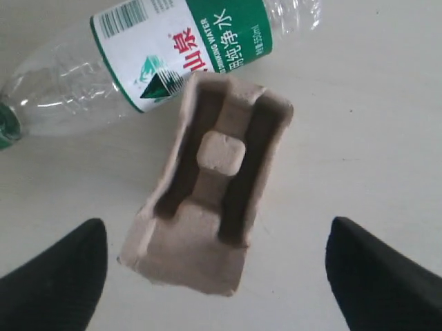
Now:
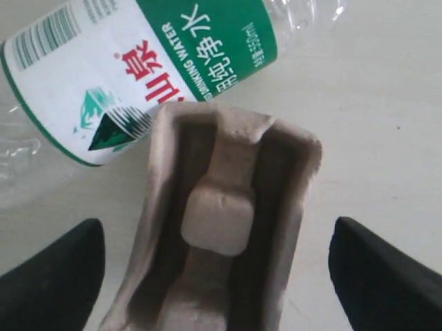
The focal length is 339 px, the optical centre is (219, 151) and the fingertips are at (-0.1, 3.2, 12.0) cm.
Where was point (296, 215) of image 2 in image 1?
[272, 152]
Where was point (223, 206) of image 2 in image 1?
[226, 142]
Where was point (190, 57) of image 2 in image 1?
[215, 42]
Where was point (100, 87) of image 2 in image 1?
[156, 55]
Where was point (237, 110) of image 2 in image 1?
[242, 81]
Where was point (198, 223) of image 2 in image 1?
[209, 152]
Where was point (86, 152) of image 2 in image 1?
[138, 99]
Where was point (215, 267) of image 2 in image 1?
[214, 190]
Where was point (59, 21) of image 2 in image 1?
[133, 9]
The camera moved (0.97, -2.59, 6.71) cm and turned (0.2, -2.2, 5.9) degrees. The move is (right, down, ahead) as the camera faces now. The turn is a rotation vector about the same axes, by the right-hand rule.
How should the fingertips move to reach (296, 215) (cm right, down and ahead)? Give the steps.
Match in image 1: (272, 152)
Lens distortion: small
Corrected for the turn = (272, 152) rotated by (-0.2, 2.2, -5.9) degrees = (285, 147)
Disparity in y = 147 - 215 = -68 px
Pixels from centre = 147 - 151 = -4 px
Depth = (focal length * move down - pixels from centre * move ahead) / disparity = (339 * (-2.59) - (-4) * 6.71) / (-68) = (-878.01 - (-26.84)) / (-68) = -851.17 / (-68) = 12.5 cm
Right of the camera = (x - centre x) * depth / focal length = (296 - 219) * 12.5 / 339 = 2.8 cm
Down from the camera = (y - centre y) * depth / focal length = (215 - 151) * 12.5 / 339 = 2.4 cm
From the fingertips = (right, down, depth) - fingertips = (2.8, 2.4, 12.5) - (-0.1, 3.2, 12.0) = (2.9, -0.8, 0.5) cm
Between the fingers? maybe
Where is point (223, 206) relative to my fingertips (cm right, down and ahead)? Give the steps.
Match in image 1: (226, 142)
Lens distortion: small
Corrected for the turn = (226, 142) rotated by (-0.2, 2.2, -5.9) degrees = (238, 142)
Disparity in y = 142 - 206 = -64 px
Pixels from centre = 142 - 151 = -9 px
Depth = (focal length * move down - pixels from centre * move ahead) / disparity = (339 * (-2.59) - (-9) * 6.71) / (-64) = (-878.01 - (-60.39)) / (-64) = -817.62 / (-64) = 12.8 cm
Right of the camera = (x - centre x) * depth / focal length = (223 - 219) * 12.8 / 339 = 0.2 cm
Down from the camera = (y - centre y) * depth / focal length = (206 - 151) * 12.8 / 339 = 2.1 cm
From the fingertips = (right, down, depth) - fingertips = (0.2, 2.1, 12.8) - (-0.1, 3.2, 12.0) = (0.3, -1.1, 0.8) cm
Between the fingers? maybe
